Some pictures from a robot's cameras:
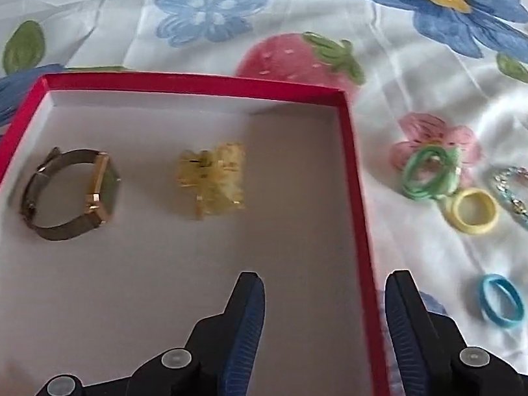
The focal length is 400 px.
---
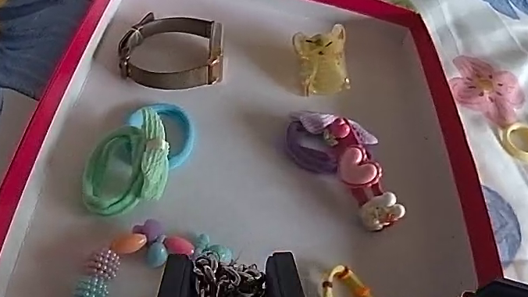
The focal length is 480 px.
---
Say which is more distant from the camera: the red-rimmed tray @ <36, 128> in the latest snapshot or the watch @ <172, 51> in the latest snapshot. The watch, by depth.
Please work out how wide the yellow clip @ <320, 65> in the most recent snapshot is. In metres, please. I'd say 0.029 m.
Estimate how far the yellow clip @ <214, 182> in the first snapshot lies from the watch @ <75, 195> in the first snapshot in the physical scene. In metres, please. approx 0.087 m
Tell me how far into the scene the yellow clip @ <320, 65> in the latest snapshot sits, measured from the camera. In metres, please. Estimated at 0.271 m.
